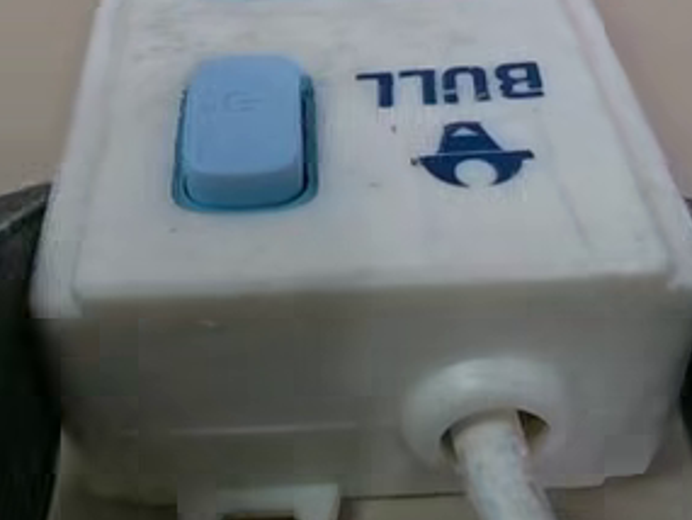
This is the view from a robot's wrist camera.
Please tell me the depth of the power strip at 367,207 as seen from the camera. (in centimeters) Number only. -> 8.0
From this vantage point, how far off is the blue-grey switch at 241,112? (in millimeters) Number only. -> 84
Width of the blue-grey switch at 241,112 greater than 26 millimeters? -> nope
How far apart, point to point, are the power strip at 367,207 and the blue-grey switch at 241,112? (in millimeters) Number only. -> 14
